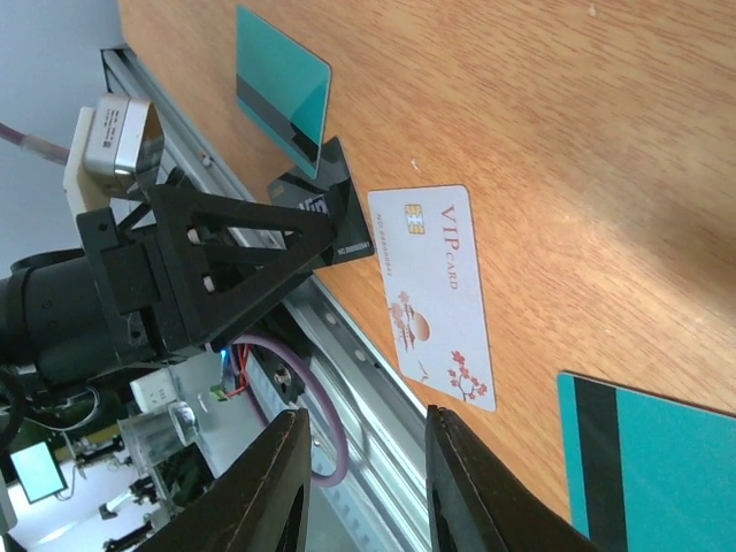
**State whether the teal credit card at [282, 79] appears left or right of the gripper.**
left

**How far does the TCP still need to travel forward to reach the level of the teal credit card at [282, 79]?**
roughly 16.1 centimetres

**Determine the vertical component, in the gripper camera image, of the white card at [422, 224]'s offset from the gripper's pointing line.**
1.5 centimetres up

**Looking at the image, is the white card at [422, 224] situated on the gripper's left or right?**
right

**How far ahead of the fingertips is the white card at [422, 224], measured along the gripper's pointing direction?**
roughly 8.8 centimetres

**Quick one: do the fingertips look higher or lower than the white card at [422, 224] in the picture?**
lower

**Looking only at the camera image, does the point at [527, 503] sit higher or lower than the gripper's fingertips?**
lower

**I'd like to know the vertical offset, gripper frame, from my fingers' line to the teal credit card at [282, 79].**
6.1 centimetres up

